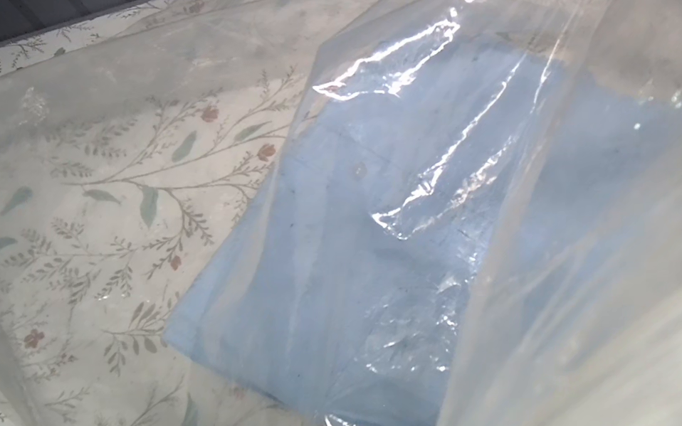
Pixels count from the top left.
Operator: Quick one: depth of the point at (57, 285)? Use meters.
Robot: Approx. 0.390 m
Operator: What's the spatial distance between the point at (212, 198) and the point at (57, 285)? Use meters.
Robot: Approx. 0.126 m
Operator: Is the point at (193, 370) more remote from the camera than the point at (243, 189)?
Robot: Nope
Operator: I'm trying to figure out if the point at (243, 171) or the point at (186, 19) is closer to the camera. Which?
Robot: The point at (243, 171)
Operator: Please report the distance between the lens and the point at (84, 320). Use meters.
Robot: Approx. 0.366 m
